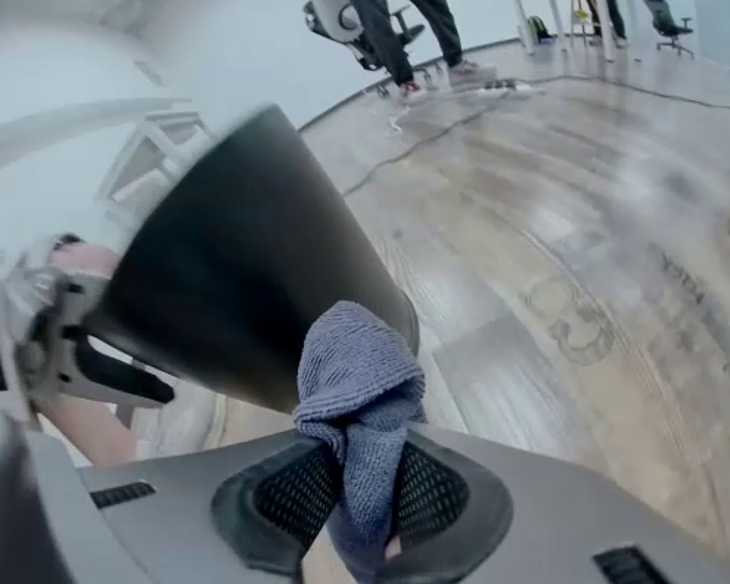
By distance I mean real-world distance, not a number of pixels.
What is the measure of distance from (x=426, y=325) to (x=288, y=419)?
236 mm

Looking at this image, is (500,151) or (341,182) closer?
(500,151)

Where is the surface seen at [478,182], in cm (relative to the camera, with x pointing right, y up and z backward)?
(21.4, 21.3, -38.2)

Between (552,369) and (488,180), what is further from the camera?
(488,180)

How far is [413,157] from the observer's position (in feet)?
1.877

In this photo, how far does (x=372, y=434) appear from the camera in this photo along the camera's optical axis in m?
0.072

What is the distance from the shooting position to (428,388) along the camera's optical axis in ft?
0.732

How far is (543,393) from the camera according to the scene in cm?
16.4

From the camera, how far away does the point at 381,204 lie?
494mm

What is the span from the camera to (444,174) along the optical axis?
0.447 meters

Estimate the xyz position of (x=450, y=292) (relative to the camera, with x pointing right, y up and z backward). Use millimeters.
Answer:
(110, 0, -279)

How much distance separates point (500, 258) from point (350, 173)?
0.615 metres

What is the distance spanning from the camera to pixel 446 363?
23.0 centimetres

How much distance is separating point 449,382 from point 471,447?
0.525 feet

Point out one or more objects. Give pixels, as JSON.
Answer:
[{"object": "blue-grey cloth", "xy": [359, 381]}]

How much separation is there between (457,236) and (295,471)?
1.138 ft

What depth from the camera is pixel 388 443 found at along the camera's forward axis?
0.233 ft

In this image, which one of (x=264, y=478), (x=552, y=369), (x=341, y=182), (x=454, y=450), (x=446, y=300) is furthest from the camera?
(x=341, y=182)
